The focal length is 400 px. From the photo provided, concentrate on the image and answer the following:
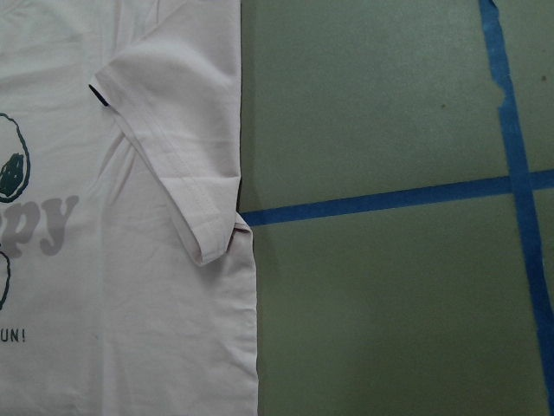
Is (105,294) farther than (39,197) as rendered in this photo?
No

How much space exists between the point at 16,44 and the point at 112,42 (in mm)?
98

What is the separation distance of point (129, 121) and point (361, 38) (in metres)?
0.17

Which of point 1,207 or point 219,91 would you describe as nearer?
point 219,91

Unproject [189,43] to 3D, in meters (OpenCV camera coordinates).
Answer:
(-0.063, -0.115, 0.282)

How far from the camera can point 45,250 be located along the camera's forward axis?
30.5 centimetres

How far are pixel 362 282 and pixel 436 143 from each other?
0.307 feet

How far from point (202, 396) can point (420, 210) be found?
18.1 centimetres

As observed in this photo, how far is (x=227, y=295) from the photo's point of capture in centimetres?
26.1

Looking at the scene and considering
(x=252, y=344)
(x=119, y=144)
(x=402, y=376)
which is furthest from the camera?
(x=119, y=144)

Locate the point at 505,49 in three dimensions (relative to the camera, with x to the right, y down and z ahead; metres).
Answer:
(0.133, -0.092, 0.233)

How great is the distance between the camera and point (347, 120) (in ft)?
0.83

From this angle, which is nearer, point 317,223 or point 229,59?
point 317,223

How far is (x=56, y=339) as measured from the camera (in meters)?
0.29

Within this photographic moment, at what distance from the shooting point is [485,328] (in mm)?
220

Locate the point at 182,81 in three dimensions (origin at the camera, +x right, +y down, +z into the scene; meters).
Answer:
(-0.067, -0.087, 0.278)

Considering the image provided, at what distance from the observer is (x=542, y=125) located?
0.22m

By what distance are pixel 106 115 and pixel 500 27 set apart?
273 mm

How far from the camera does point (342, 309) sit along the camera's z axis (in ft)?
0.79

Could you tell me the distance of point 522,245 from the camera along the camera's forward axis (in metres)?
0.22

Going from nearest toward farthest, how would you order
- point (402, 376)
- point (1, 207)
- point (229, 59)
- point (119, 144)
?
point (402, 376)
point (229, 59)
point (119, 144)
point (1, 207)

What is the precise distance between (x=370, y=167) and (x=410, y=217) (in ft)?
0.12

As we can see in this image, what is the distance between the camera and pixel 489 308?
221 millimetres
